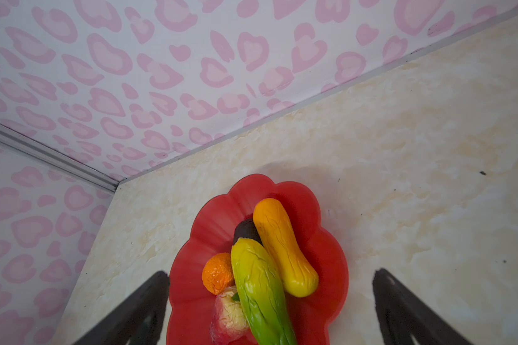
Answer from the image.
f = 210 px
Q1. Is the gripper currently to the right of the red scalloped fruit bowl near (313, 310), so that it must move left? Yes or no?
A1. no

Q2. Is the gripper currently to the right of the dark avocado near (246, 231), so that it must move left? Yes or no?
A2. yes

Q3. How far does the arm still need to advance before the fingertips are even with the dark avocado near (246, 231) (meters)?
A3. about 0.160 m

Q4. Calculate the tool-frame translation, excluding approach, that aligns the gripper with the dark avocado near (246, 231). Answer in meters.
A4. left by 0.028 m, down by 0.125 m

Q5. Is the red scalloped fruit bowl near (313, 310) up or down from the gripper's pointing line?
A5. down

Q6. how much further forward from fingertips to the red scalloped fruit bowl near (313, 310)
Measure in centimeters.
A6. about 7.2 cm

